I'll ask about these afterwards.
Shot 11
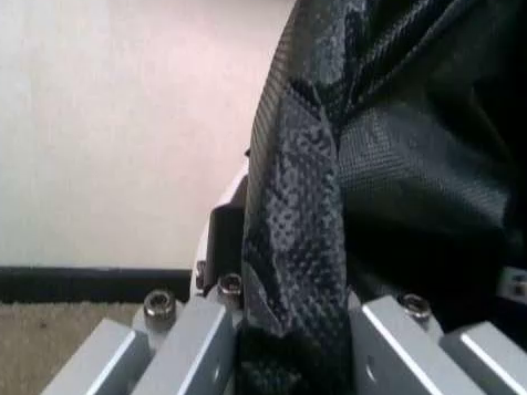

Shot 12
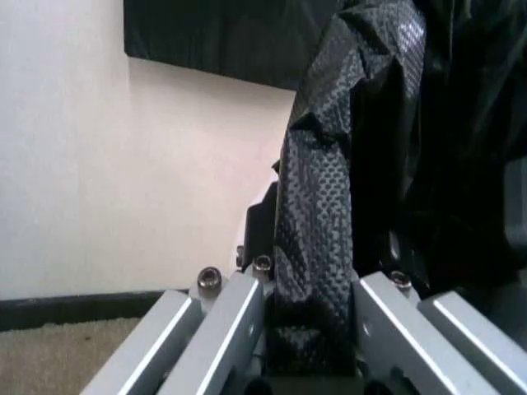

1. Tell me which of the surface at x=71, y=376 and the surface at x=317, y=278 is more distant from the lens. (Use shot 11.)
the surface at x=317, y=278
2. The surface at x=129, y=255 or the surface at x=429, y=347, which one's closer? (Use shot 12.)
the surface at x=429, y=347
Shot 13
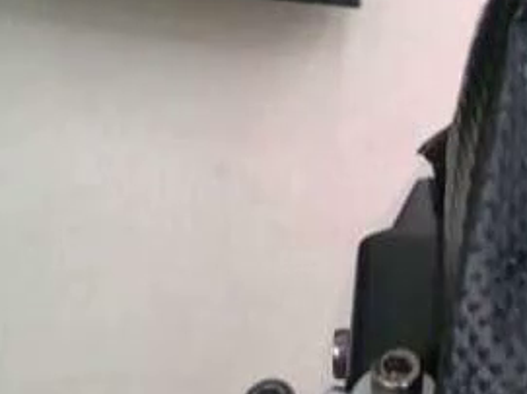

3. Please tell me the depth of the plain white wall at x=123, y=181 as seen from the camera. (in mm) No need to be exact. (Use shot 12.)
438 mm
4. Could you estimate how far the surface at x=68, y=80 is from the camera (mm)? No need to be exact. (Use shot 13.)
414 mm
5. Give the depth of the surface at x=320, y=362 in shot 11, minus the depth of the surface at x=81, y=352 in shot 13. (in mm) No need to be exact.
-395 mm
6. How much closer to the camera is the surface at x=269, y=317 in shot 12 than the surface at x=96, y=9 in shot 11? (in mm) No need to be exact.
253 mm
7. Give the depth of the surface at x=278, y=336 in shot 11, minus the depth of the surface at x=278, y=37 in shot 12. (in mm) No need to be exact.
-305 mm
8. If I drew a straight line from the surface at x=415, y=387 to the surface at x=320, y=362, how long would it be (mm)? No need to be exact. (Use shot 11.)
22 mm
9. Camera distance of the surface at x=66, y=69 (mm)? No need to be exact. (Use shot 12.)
351 mm
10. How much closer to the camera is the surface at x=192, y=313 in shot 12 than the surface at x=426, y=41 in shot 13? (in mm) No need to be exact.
417 mm
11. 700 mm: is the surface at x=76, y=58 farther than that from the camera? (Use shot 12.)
no
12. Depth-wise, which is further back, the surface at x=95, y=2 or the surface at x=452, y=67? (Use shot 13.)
the surface at x=452, y=67
